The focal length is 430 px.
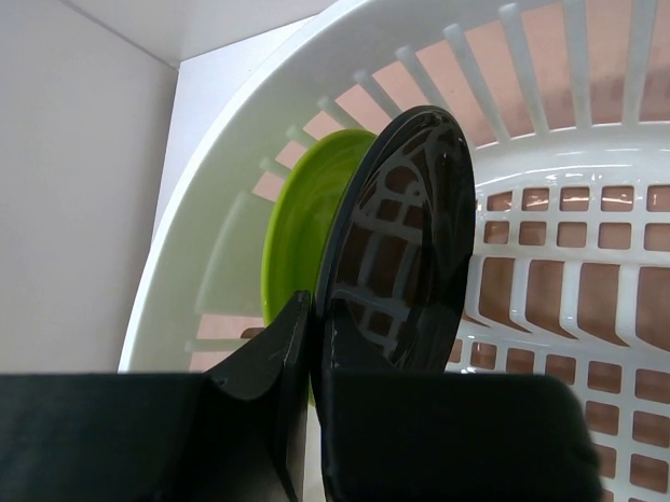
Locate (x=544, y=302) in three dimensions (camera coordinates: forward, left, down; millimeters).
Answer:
(226, -113, 28)

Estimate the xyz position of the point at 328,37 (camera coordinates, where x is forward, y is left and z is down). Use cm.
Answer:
(18.0, 0.3, -9.1)

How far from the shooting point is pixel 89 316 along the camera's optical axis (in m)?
0.459

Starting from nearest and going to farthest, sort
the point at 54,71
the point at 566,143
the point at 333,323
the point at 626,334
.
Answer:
the point at 333,323 < the point at 626,334 < the point at 566,143 < the point at 54,71

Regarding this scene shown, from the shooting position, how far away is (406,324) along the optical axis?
186 mm

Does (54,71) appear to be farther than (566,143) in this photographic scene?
Yes

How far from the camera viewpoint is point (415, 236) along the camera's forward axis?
18.3cm

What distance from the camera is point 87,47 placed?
45.4cm

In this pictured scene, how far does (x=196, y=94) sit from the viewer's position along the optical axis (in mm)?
490

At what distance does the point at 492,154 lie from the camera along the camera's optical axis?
0.271m

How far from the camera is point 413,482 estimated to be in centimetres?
2.9

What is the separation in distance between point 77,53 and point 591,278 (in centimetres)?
51.4

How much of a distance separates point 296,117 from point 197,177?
0.056 meters

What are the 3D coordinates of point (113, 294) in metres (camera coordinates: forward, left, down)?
(0.482, 0.253, 0.050)

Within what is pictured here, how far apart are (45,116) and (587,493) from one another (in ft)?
1.712

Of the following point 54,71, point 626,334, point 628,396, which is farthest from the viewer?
point 54,71

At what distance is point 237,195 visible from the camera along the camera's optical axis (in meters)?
0.224

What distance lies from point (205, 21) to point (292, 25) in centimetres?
9.4

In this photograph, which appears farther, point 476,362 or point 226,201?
point 476,362

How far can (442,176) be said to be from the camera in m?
0.190

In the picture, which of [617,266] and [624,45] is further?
[617,266]

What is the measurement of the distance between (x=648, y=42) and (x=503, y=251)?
0.133 m

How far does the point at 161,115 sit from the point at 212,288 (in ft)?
1.242
